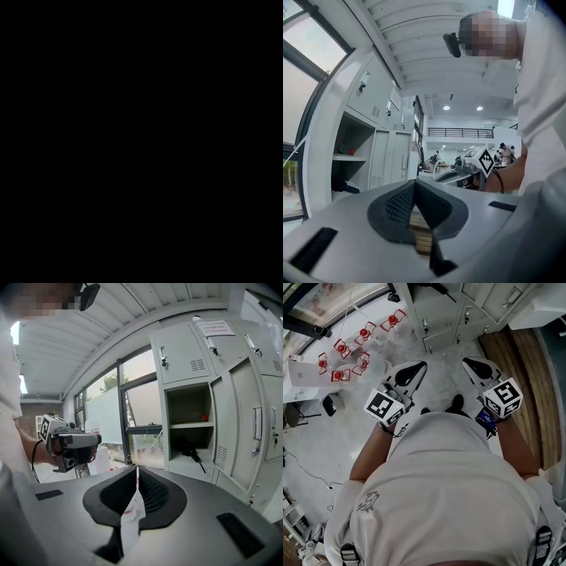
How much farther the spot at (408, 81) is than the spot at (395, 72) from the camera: 465 millimeters.
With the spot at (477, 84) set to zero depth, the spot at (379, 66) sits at -1132 millimeters.
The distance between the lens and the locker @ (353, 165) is 496 millimeters.
